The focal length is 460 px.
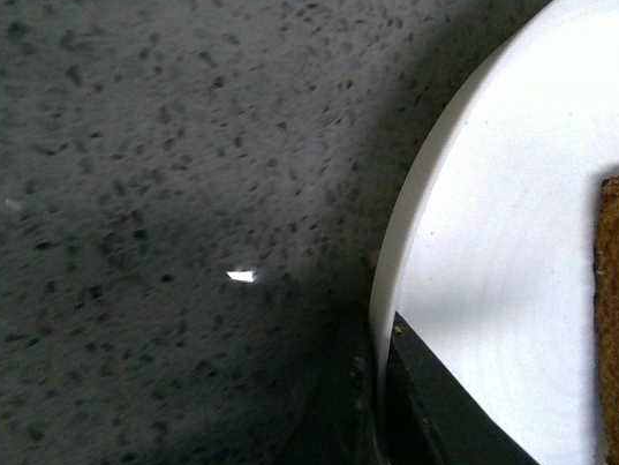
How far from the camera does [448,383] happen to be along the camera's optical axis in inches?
2.86

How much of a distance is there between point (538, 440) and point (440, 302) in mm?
57

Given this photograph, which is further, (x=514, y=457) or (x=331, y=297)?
(x=331, y=297)

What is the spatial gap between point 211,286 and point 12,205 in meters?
0.03

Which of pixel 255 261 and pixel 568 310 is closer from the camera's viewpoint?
pixel 255 261

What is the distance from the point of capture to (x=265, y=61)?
0.276 ft

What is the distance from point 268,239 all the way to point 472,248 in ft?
0.17

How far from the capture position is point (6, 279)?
0.07m

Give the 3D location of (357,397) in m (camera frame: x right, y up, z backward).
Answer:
(0.007, -0.025, -0.070)

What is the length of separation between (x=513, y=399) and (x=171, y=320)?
0.301ft

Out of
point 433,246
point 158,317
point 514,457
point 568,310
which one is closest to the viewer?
point 514,457

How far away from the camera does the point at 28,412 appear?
7.2 cm

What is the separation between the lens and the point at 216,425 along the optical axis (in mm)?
87

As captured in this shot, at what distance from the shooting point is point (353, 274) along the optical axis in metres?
0.10

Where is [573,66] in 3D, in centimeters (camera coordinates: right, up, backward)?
(6.8, 4.3, -11.7)

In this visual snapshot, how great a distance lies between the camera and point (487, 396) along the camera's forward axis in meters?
0.12

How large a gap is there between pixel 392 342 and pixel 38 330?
59 mm

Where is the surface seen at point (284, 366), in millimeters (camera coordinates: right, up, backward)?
(-5, -27, -93)

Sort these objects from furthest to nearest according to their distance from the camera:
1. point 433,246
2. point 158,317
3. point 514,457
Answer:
point 433,246 > point 158,317 > point 514,457

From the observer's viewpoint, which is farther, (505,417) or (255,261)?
(505,417)

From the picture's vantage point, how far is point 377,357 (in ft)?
0.28

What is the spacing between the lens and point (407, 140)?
3.98 inches

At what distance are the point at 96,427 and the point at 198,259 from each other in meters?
0.03
